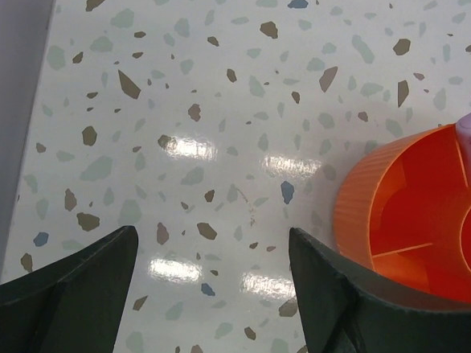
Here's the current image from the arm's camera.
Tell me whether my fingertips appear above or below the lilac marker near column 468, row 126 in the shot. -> Below.
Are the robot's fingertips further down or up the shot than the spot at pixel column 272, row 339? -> Up.
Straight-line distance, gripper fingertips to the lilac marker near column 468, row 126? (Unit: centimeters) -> About 16.7 cm.
